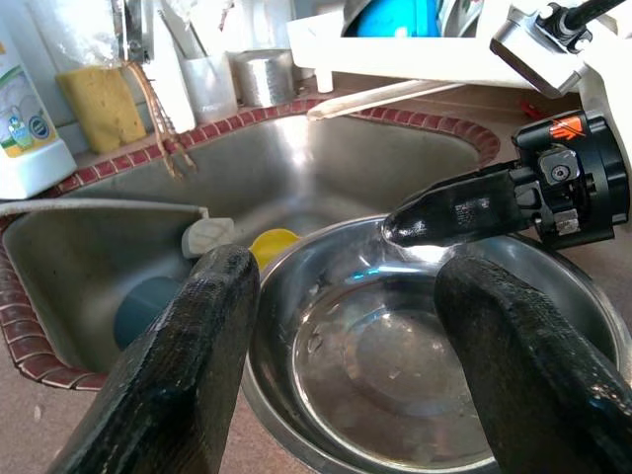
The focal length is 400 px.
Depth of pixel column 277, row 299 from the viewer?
196 mm
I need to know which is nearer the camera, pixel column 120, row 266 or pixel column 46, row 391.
pixel column 46, row 391
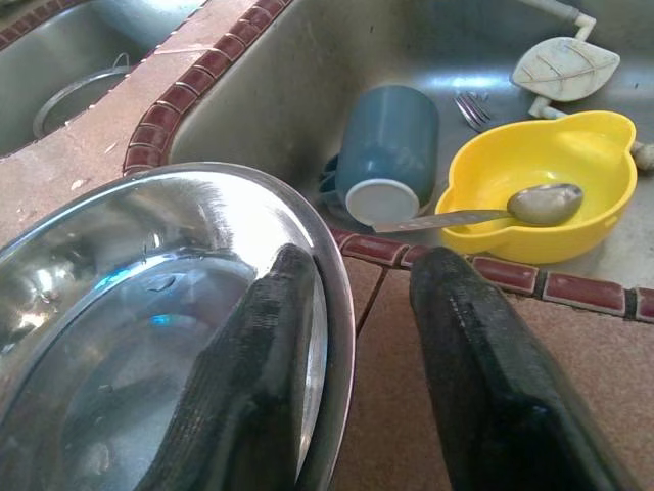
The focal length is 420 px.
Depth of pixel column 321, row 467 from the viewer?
76 mm
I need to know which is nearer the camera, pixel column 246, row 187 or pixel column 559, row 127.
pixel column 246, row 187
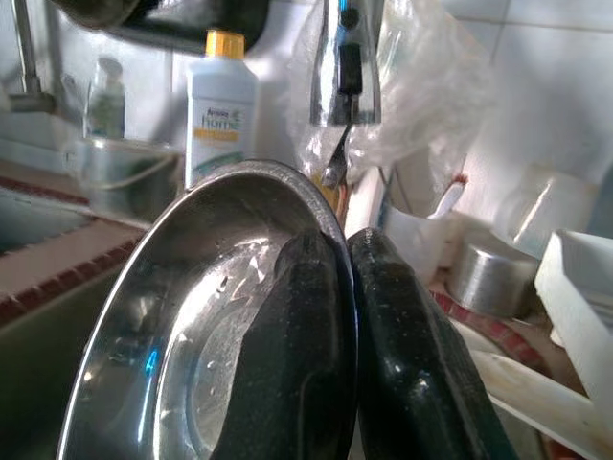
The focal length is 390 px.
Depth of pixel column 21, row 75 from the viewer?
561 mm
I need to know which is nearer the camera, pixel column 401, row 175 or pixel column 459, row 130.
pixel column 459, row 130
